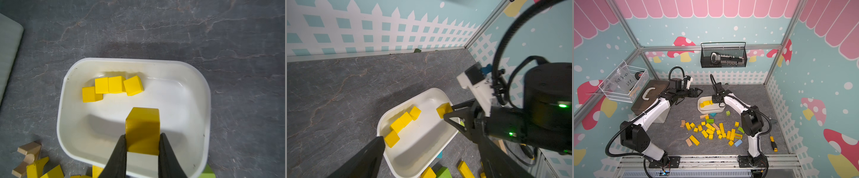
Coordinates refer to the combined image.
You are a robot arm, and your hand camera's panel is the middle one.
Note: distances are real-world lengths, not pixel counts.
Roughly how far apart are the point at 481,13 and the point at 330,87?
2.423ft

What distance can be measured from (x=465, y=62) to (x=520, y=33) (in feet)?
1.014

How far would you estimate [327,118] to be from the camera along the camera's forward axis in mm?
253

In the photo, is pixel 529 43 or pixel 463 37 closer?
pixel 529 43

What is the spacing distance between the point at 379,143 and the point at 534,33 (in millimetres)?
752

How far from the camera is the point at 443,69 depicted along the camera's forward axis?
52.8 cm

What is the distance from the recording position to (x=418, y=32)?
0.455 m

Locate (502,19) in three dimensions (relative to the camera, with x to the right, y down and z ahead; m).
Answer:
(0.417, -0.367, 0.578)

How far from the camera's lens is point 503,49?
133mm

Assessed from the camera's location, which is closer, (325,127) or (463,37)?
(325,127)

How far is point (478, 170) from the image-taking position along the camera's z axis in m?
0.365

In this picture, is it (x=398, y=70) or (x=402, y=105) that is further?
(x=398, y=70)

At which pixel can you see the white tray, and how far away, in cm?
(379, 123), 24.0 cm

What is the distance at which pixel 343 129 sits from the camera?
25.7 centimetres

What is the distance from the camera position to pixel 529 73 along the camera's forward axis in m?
0.130

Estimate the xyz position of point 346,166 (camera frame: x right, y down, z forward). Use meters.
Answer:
(-0.051, 0.046, 0.061)

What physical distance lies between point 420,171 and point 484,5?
710mm

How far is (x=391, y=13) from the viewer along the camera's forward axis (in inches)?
13.23
